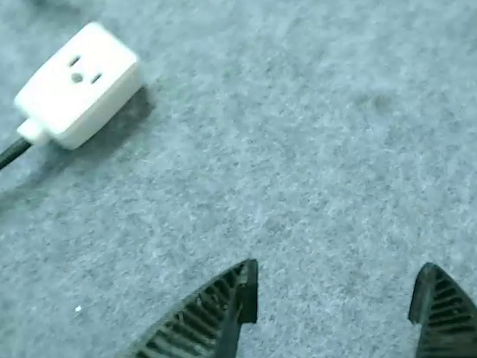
[request] How far does the outlet socket at pixel (75, 86) extend at its longest?
[reply] That's around 5.6 cm.
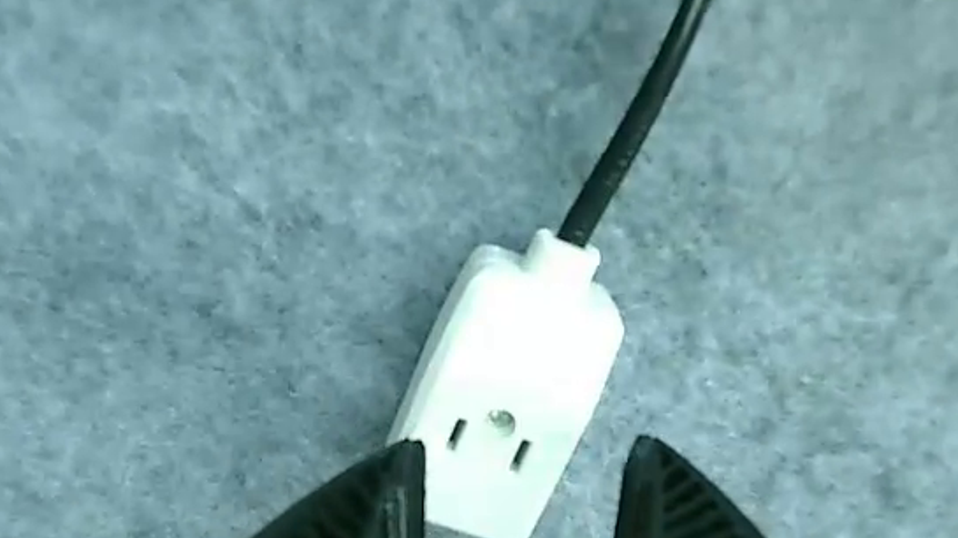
[request] How far does the white outlet socket at pixel (514, 363) extend at its longest?
[reply] That's around 5.6 cm.
